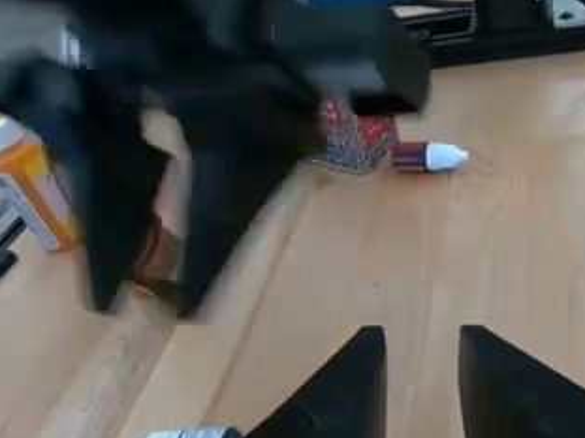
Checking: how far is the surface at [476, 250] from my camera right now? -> Around 12.6 inches
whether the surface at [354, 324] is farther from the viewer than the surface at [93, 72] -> Yes
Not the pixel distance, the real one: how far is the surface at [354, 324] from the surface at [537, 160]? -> Around 6.3 inches
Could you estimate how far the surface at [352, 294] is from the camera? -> Around 12.7 inches
